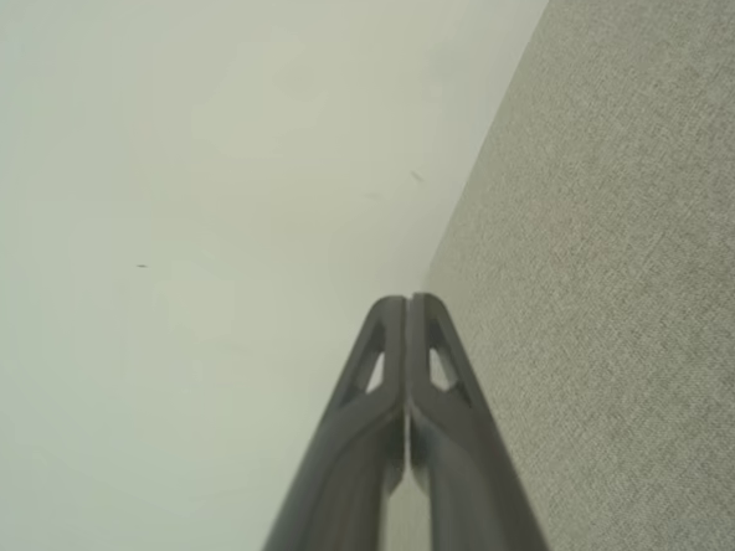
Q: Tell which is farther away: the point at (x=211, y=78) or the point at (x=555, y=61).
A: point at (x=211, y=78)
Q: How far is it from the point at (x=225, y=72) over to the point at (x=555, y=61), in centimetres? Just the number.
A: 31.4
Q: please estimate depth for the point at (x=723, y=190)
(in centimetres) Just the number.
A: 19.0
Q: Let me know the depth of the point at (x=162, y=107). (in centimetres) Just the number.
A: 57.3
